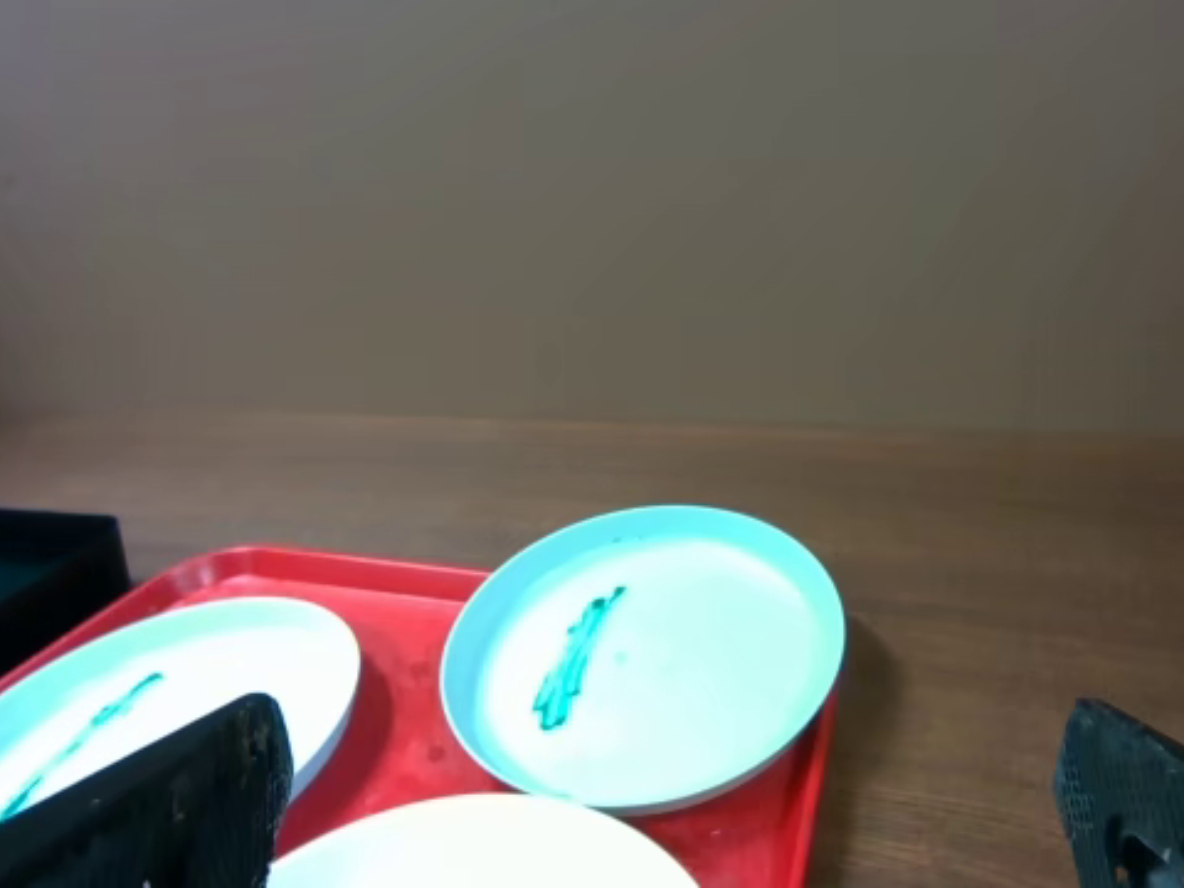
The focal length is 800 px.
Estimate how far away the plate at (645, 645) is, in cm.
36.3
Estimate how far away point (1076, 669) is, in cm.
36.4
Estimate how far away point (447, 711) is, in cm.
34.0
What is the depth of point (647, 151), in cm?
58.7
